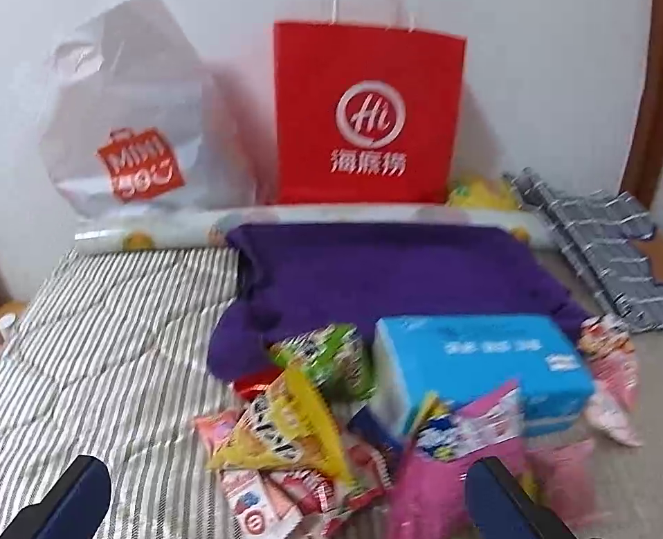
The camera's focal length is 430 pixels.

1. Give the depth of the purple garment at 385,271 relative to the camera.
466 millimeters.
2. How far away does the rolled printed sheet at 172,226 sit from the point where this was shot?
479 millimeters.
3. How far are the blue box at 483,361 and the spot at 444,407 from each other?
55 millimeters.
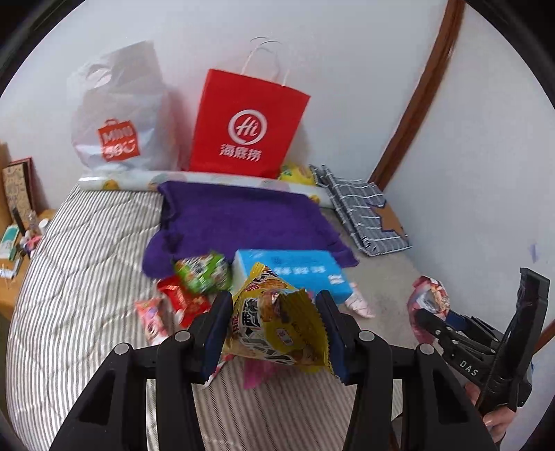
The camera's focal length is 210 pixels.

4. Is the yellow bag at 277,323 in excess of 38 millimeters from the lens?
Yes.
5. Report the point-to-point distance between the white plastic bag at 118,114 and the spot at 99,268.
280 millimeters.
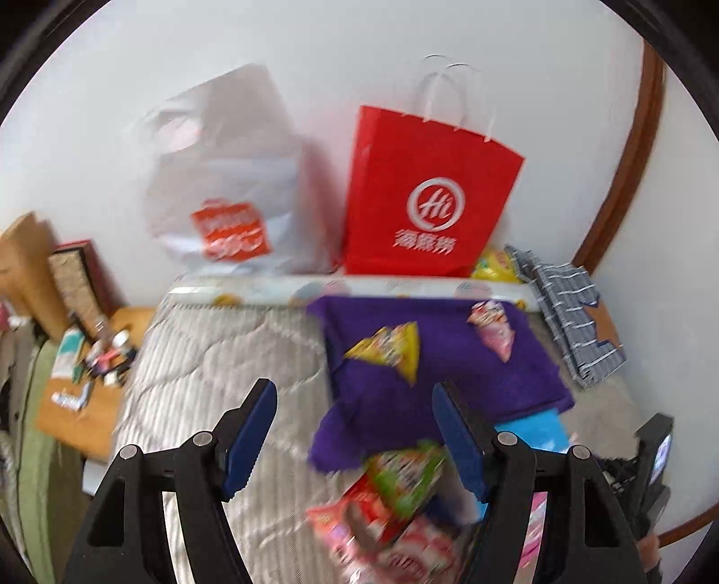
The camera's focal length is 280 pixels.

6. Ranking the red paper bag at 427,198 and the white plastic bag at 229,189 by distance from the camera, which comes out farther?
The red paper bag.
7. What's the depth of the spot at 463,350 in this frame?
372 millimeters.
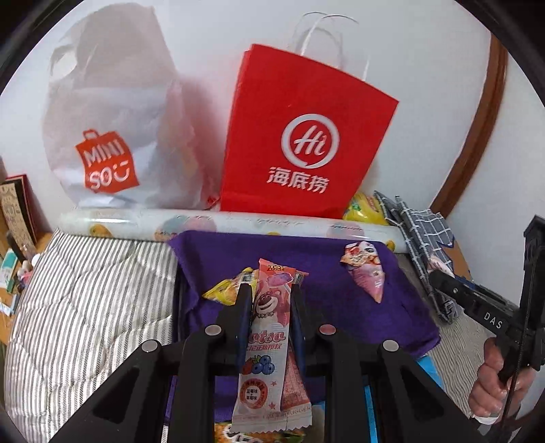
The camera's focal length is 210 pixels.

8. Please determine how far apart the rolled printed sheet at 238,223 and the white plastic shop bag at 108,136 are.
207 millimeters.
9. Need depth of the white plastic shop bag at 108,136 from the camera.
170 millimeters.
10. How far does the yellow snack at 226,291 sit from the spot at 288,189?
188 millimeters.
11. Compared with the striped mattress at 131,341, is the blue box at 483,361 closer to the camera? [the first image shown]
Yes.
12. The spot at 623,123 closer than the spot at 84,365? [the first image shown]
No.
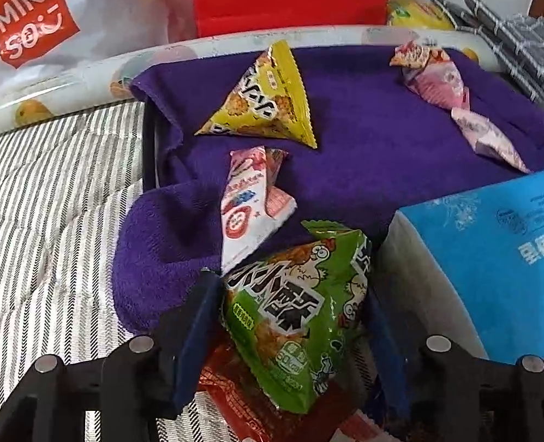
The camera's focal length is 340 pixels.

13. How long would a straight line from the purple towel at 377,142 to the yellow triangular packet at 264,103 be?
91 millimeters.
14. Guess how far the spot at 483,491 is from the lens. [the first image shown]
94 millimeters.
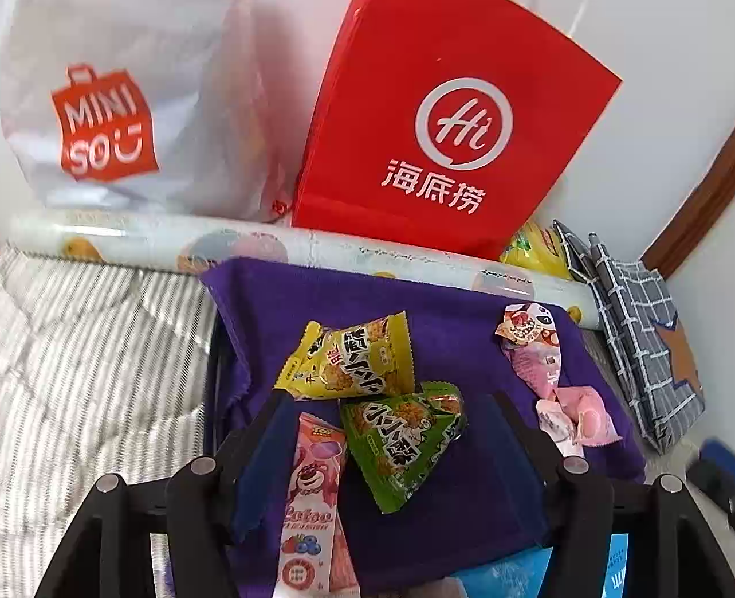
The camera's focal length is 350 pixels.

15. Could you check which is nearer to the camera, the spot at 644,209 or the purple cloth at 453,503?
The purple cloth at 453,503.
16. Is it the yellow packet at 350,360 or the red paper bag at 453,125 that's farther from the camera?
The red paper bag.
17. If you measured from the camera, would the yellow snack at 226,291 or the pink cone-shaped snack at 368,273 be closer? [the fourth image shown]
The yellow snack.
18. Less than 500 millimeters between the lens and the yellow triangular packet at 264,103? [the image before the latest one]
Yes.
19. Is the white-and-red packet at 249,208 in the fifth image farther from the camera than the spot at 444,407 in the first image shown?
No.
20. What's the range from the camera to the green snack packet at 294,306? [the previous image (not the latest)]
101 millimeters.
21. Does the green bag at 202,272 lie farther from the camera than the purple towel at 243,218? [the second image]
No.
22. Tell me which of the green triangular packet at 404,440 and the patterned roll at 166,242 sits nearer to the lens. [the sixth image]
The green triangular packet.
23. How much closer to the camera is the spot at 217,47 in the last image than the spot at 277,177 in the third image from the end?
138 millimeters.
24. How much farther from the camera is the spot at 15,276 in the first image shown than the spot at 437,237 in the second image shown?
102 millimeters.
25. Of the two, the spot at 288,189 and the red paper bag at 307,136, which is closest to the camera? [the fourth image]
The red paper bag at 307,136.
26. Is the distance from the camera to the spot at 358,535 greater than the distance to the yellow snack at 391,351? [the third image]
No.
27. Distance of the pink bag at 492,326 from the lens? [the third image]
371 millimeters.
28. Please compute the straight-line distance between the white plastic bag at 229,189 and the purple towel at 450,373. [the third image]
349 millimeters.
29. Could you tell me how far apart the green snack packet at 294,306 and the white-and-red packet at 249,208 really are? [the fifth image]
45 millimeters.
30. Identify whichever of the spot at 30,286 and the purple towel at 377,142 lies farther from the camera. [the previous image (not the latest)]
The purple towel at 377,142.
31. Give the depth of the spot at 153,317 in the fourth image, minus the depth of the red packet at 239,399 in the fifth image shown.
77 millimeters.
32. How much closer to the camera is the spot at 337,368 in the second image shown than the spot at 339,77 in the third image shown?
226 millimeters.
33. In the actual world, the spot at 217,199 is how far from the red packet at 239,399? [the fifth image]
121 millimeters.
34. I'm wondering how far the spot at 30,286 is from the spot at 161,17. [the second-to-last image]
290 millimeters.
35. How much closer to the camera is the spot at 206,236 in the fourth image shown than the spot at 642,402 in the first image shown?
67 millimeters.
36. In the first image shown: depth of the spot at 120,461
241 millimeters.
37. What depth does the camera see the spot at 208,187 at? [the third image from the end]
346 millimeters.
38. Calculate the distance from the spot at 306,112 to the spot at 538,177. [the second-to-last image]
148 millimeters.
